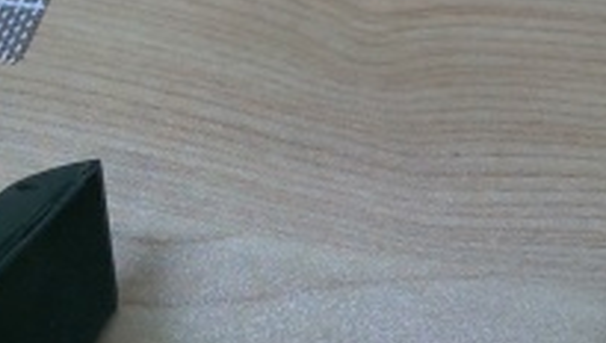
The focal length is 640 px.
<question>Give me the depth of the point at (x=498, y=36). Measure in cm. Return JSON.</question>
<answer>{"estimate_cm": 11.9}</answer>
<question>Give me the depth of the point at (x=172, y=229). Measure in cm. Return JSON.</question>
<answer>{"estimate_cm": 10.7}</answer>
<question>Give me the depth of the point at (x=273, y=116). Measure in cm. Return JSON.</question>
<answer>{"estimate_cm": 11.5}</answer>
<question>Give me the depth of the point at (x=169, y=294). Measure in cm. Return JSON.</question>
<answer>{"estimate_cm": 10.2}</answer>
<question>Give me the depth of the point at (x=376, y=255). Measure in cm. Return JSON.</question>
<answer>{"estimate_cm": 10.3}</answer>
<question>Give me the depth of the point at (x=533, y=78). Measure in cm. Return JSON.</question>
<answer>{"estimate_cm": 11.5}</answer>
